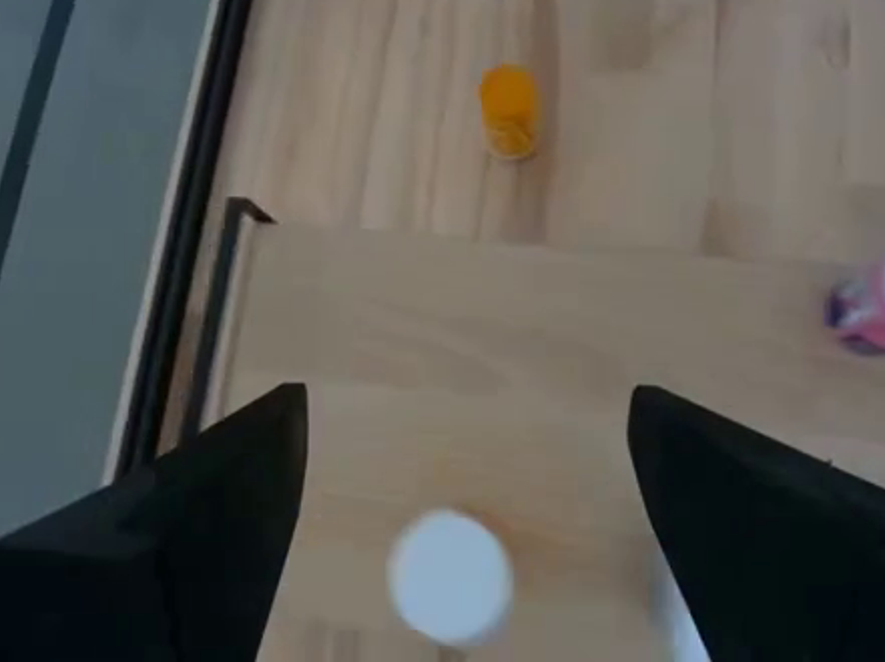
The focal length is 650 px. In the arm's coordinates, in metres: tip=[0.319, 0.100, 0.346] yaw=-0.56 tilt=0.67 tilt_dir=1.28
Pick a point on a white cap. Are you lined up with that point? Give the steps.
White cap: pixel (450, 564)
Where the gripper would land if lowered straight down: (535, 471)
Offset right in the image ≈ -0.029 m
Offset up in the image ≈ -0.036 m
Image right, in the arm's axes = (cos(yaw), sin(yaw)) = (cos(-0.56), sin(-0.56)) = (0.847, -0.531)
Image up, in the arm's axes = (-sin(yaw), cos(yaw)) = (0.531, 0.847)
Move = offset right × image right + offset up × image up = -0.029 × (0.847, -0.531) + (-0.036) × (0.531, 0.847) = (-0.044, -0.015) m
New position = tip + move = (0.319, 0.100) + (-0.044, -0.015) = (0.275, 0.085) m
Length of the move = √((-0.044)² + (-0.015)²) = 0.046 m
Lined up (within 0.02 m)? 0.046 ≥ 0.02, so no
